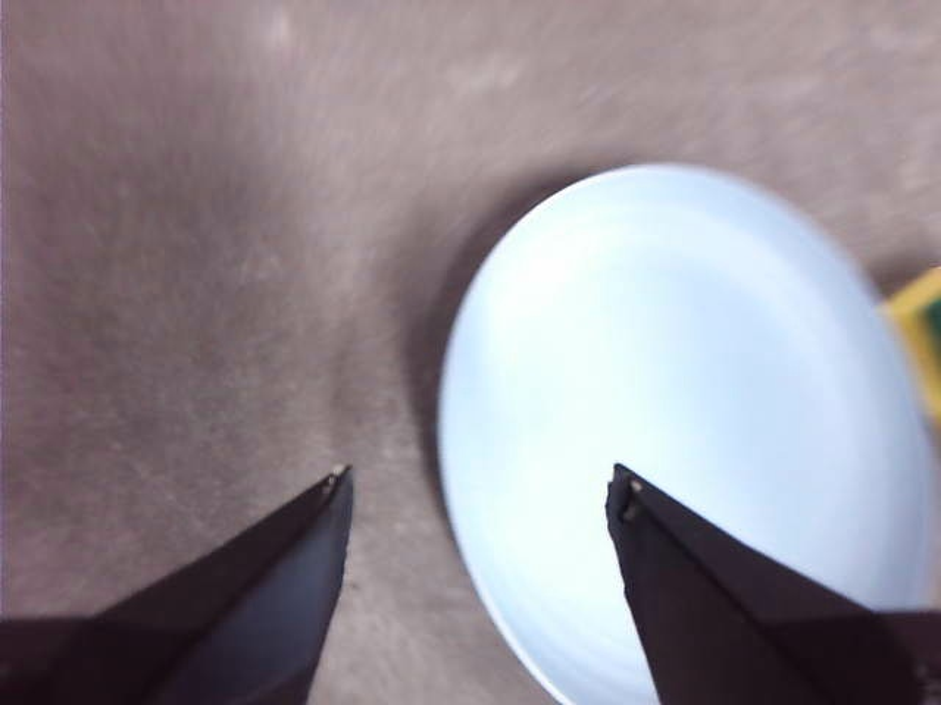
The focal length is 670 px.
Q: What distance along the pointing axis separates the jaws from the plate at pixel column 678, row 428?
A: 11.3 cm forward.
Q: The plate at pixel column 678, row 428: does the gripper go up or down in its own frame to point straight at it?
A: Move the gripper down.
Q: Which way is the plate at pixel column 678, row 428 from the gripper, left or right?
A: Hmm, right.
